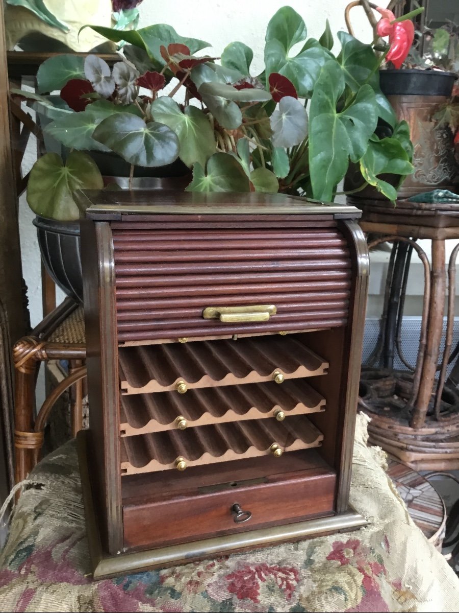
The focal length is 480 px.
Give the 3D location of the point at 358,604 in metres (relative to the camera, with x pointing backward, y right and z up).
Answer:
(-0.57, 0.15, -0.35)

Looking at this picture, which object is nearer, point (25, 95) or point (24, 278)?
point (25, 95)

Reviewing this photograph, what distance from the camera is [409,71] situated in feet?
3.63

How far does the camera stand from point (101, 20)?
1.05 m

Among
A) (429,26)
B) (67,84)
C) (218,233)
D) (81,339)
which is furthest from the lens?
(429,26)

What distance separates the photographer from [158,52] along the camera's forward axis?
3.05ft

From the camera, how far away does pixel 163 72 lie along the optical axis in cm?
93

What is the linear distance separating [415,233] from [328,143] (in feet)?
1.22

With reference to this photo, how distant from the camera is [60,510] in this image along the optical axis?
0.73 metres

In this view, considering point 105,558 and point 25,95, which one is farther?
point 25,95

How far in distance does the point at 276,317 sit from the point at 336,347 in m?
0.12

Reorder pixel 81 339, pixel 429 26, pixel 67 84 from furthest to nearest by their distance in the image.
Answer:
pixel 429 26, pixel 81 339, pixel 67 84

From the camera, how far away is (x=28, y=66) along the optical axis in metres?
1.07

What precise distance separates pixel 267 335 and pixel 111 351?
0.34 m

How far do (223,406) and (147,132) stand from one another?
417 mm

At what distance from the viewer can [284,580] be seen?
605 millimetres

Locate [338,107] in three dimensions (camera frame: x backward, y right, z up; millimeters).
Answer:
(-1153, 260, 476)

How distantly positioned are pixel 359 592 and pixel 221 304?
39 centimetres

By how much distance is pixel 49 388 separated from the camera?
1.48 m

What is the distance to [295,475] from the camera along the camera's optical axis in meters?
0.69

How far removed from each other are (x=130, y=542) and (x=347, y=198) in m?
1.02

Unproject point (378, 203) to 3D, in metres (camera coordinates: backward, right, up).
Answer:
(-1.19, 0.37, 0.25)

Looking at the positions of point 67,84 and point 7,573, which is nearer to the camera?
point 7,573
